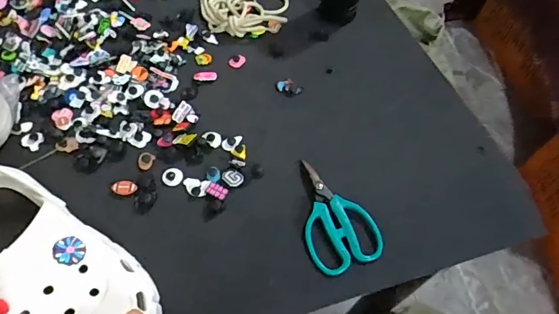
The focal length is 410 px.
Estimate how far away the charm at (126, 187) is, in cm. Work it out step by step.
Edges: (111, 186), (137, 189)
True size across the view ≈ 3.2 cm
Apparent size = √((137 − 111)² + (189 − 186)²) = 26 px
Distance from the camera = focal length × true size / apparent size = 410 × 3.2 / 26 = 50.5 cm
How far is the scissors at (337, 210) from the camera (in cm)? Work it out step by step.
Edges: (301, 160), (346, 270)
True size across the view ≈ 14.2 cm
Apparent size = √((346 − 301)² + (270 − 160)²) = 119 px
Distance from the camera = focal length × true size / apparent size = 410 × 14.2 / 119 = 48.9 cm
